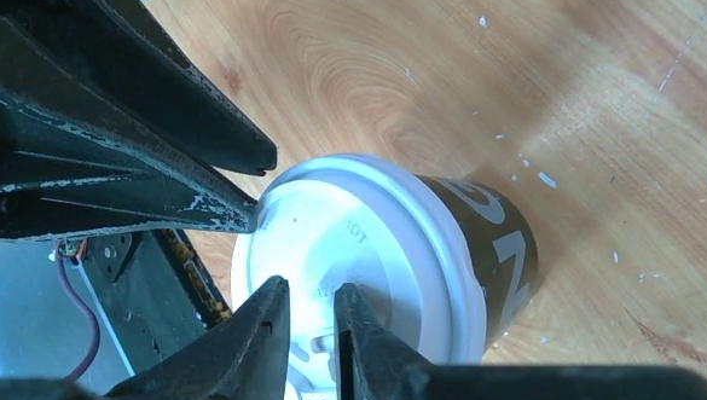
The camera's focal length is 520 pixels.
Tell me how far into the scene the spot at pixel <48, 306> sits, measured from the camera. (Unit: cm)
53.7 centimeters

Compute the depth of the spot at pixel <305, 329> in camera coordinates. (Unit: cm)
15.0 centimeters

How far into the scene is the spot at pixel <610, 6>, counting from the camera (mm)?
190 millimeters

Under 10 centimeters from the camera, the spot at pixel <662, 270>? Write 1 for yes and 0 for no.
0

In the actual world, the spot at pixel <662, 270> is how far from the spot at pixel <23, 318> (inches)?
25.7 inches

